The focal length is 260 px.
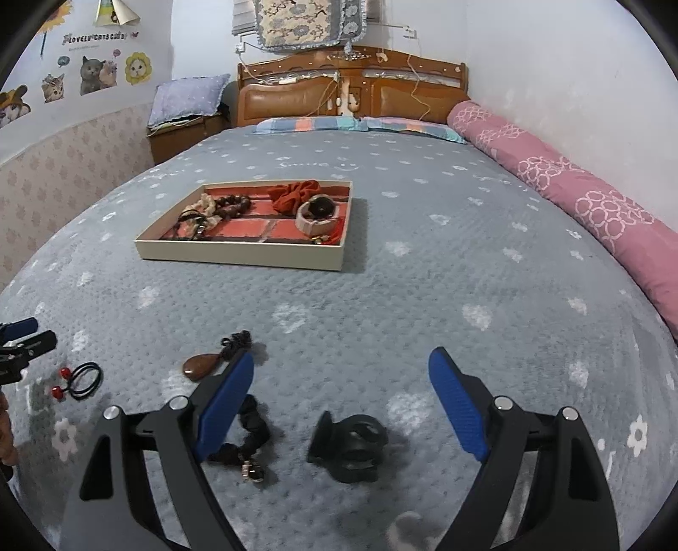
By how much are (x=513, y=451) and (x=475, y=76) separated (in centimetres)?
220.1

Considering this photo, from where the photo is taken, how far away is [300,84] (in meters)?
1.516

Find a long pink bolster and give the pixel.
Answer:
[584,198]

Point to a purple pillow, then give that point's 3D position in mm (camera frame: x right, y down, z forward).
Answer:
(187, 97), at (-1145, -1355, 1356)

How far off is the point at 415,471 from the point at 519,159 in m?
1.094

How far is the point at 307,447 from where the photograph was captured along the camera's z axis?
0.504ft

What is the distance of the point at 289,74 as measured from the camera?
4.987 feet

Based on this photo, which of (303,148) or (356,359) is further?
(303,148)

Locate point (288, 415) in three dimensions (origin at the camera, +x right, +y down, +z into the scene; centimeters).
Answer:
(-3.9, 10.3, 17.4)

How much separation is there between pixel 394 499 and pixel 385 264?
0.261m

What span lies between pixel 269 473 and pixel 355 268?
242mm

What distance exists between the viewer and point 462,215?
448 mm

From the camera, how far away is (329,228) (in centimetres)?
37.1

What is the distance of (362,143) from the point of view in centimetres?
103.0

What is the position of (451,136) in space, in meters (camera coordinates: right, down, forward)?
(0.660, -0.836, 1.278)

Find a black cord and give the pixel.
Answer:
[237,342]

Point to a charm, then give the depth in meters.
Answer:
[248, 441], 0.141 meters

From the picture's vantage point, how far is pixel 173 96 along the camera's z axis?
1.343m

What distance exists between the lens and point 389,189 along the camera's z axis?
54.2 cm

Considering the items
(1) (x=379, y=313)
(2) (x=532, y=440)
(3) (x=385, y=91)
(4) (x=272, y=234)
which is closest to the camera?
(2) (x=532, y=440)

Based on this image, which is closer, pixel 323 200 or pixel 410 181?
pixel 323 200
